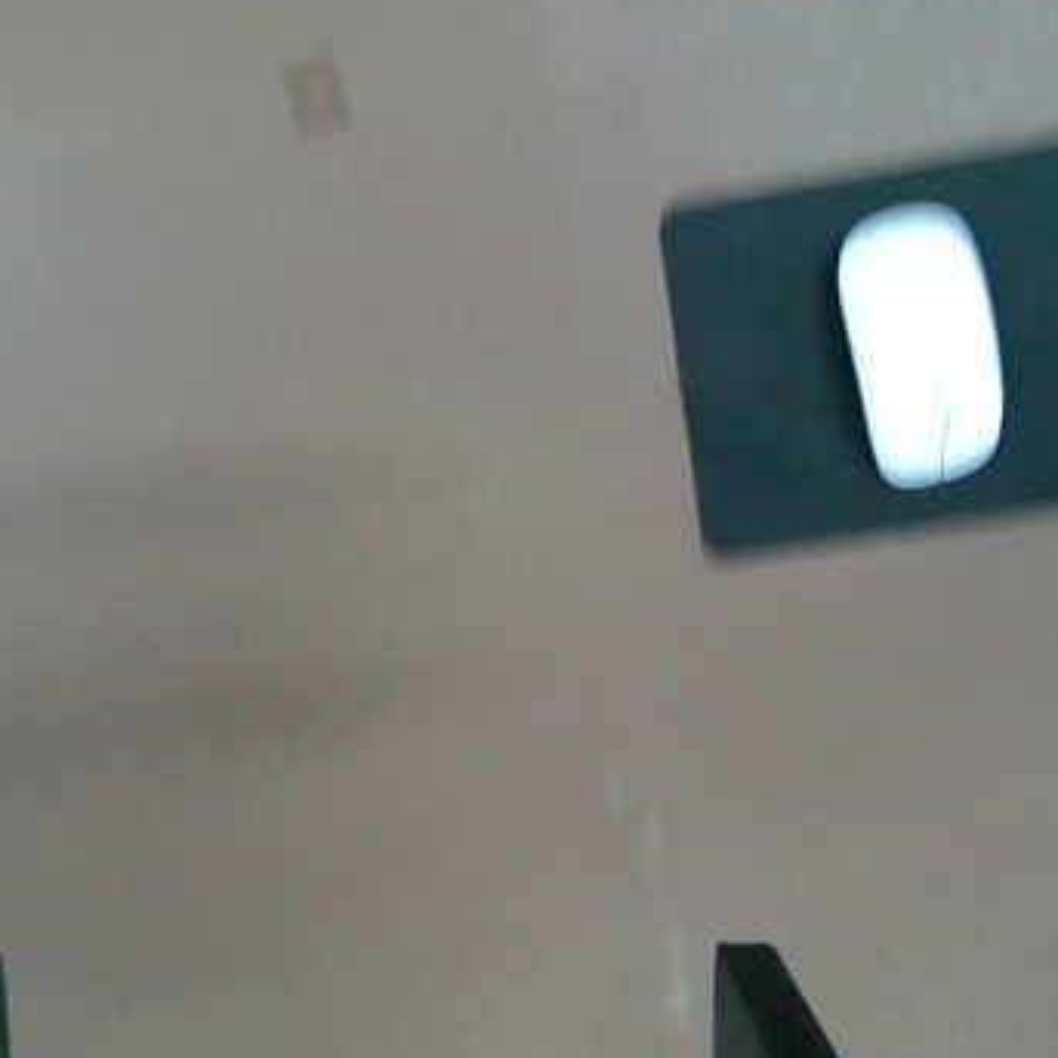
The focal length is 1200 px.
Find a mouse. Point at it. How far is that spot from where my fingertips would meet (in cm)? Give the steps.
Where the fingertips would meet: pixel (366, 968), depth ≈ 16.4 cm
Mouse: pixel (914, 288), depth ≈ 49.9 cm
Forward = object depth − fingertip depth = 49.9 − 16.4 = 33.5 cm
Right of the fingertips ≈ 20.8 cm
Down from the fingertips ≈ -15.8 cm
Total distance = √(forward² + right² + down²) = √(33.5² + 20.8² + (-15.8)²) = 42.5 cm
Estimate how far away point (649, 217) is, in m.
0.508
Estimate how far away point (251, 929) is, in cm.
60.4
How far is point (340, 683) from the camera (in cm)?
56.8
